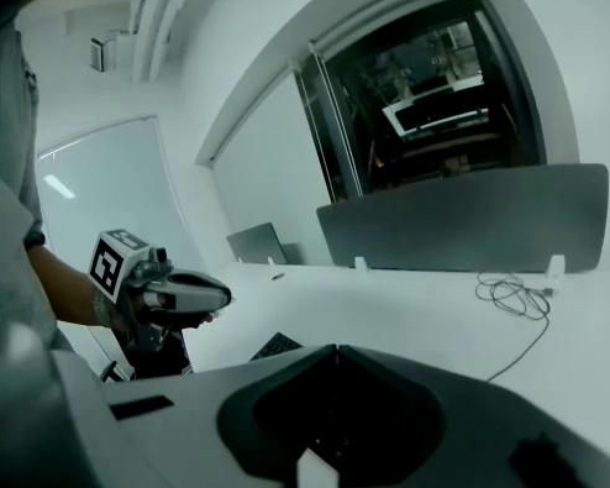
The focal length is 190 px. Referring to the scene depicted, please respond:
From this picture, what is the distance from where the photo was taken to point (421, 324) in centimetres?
30.7

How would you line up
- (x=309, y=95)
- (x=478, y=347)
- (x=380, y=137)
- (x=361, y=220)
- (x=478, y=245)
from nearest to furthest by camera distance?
(x=478, y=347)
(x=478, y=245)
(x=361, y=220)
(x=309, y=95)
(x=380, y=137)

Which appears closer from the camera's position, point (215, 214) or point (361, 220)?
point (361, 220)

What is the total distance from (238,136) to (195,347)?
128.1cm

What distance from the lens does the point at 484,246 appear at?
311 mm

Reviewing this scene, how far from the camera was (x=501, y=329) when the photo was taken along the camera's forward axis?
0.20 m

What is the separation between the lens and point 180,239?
1581 mm

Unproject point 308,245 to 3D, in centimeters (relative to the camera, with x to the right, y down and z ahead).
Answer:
(1.7, 0.7, 109.9)

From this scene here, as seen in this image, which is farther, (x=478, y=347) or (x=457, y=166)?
(x=457, y=166)

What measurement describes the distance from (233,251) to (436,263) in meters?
1.46

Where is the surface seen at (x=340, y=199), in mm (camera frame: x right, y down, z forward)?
(166, -216, 873)

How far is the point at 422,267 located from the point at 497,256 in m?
0.20

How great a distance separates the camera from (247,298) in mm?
780

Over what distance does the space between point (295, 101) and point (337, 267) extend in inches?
31.78

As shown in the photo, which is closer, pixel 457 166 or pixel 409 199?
pixel 409 199

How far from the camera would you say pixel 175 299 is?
0.21 m

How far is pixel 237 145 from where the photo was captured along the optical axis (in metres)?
1.26

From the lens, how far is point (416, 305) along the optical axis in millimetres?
362

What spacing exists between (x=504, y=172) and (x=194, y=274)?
1.939 ft

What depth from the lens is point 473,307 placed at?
274mm

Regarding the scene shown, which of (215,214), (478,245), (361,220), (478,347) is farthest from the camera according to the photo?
(215,214)

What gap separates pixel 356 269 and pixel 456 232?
374mm

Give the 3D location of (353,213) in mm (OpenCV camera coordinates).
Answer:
(149, -97, 557)
